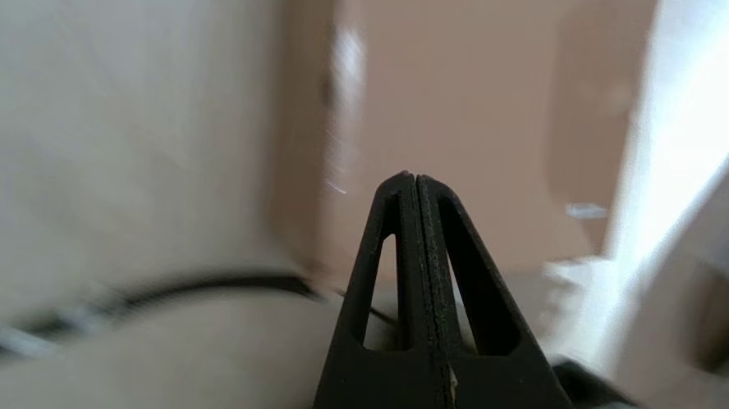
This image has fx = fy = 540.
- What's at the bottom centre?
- It's a black gripper with its two tapered fingers closed together.
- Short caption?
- Blurry view past a black gripper
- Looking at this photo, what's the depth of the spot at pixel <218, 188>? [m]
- The depth is 0.478 meters.
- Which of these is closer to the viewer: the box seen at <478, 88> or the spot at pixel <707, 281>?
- The box seen at <478, 88> is in front.
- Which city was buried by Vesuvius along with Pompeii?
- Herculaneum
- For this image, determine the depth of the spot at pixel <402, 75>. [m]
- I'd say 0.442 meters.
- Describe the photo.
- A closed black gripper points toward a blurry tan, box-like object on a pale surface, with a dark cable-like strip to the left and bright light to the right.
